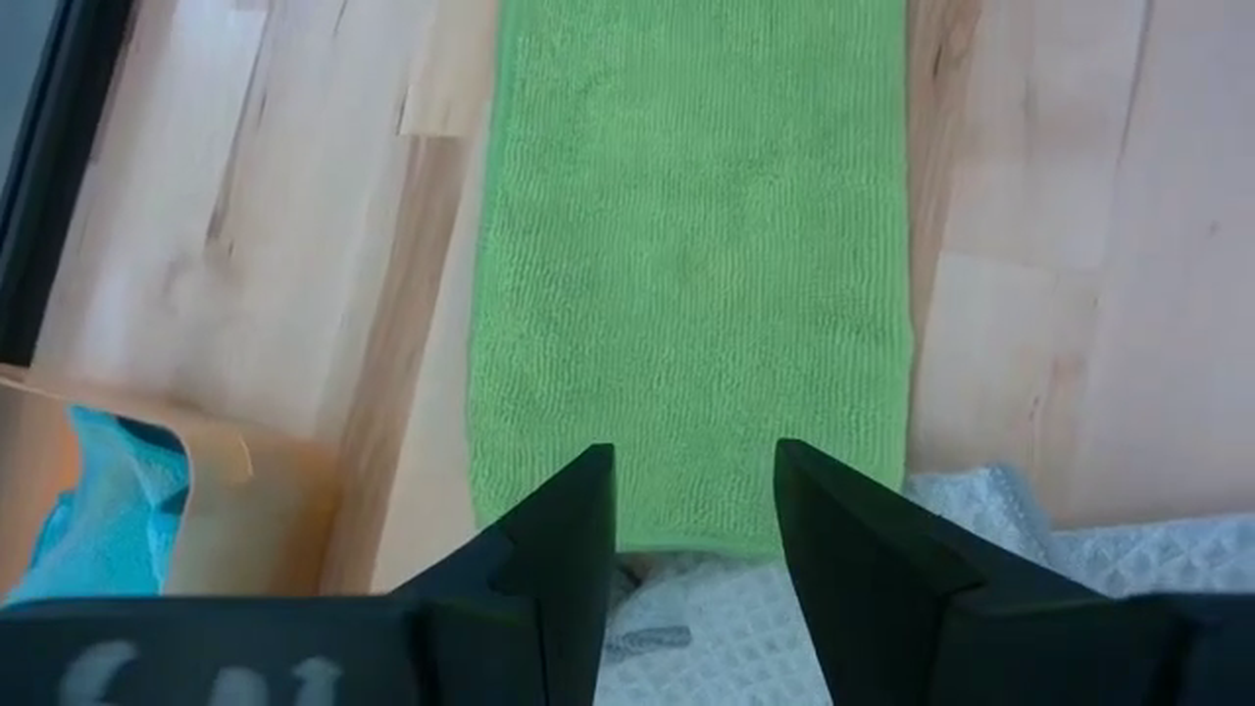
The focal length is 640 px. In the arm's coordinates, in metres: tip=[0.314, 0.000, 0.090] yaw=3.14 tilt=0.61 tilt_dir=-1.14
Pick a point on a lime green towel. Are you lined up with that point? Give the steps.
Lime green towel: at (691, 332)
Going straight down, the gripper lands at: (752, 477)
Offset right in the picture ≈ -0.018 m
Offset up in the picture ≈ 0.049 m
Picture right, in the arm's axes = (cos(yaw), sin(yaw)) = (cos(3.14), sin(3.14)) = (-1.000, 0.002)
Picture up, in the arm's axes = (-sin(yaw), cos(yaw)) = (-0.002, -1.000)
Move = offset right * picture right + offset up * picture up = -0.018 * (-1.000, 0.002) + 0.049 * (-0.002, -1.000) = (0.018, -0.049) m
New position = tip + move = (0.314, 0.000) + (0.018, -0.049) = (0.332, -0.049) m
Length of the move = sqrt(0.018^2 + (-0.049)^2) = 0.052 m
Lined up (within 0.02 m)? 0.052 >= 0.02, so no
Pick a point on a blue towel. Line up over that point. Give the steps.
Blue towel: at (102, 552)
Going straight down, the gripper lands at: (752, 477)
Offset right in the picture ≈ -0.257 m
Offset up in the picture ≈ -0.027 m
Picture right, in the arm's axes = (cos(yaw), sin(yaw)) = (cos(3.14), sin(3.14)) = (-1.000, 0.002)
Picture up, in the arm's axes = (-sin(yaw), cos(yaw)) = (-0.002, -1.000)
Move = offset right * picture right + offset up * picture up = -0.257 * (-1.000, 0.002) + (-0.027) * (-0.002, -1.000) = (0.257, 0.026) m
New position = tip + move = (0.314, 0.000) + (0.257, 0.026) = (0.571, 0.026) m
Length of the move = sqrt(0.257^2 + 0.026^2) = 0.258 m
Lined up before the move (within 0.02 m)? 0.258 >= 0.02, so no
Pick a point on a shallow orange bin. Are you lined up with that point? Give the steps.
Shallow orange bin: at (259, 510)
Going straight down, the gripper lands at: (752, 477)
Offset right in the picture ≈ -0.159 m
Offset up in the picture ≈ -0.009 m
Picture right, in the arm's axes = (cos(yaw), sin(yaw)) = (cos(3.14), sin(3.14)) = (-1.000, 0.002)
Picture up, in the arm's axes = (-sin(yaw), cos(yaw)) = (-0.002, -1.000)
Move = offset right * picture right + offset up * picture up = -0.159 * (-1.000, 0.002) + (-0.009) * (-0.002, -1.000) = (0.159, 0.009) m
New position = tip + move = (0.314, 0.000) + (0.159, 0.009) = (0.473, 0.009) m
Length of the move = sqrt(0.159^2 + 0.009^2) = 0.159 m
Lined up (within 0.02 m)? 0.159 >= 0.02, so no
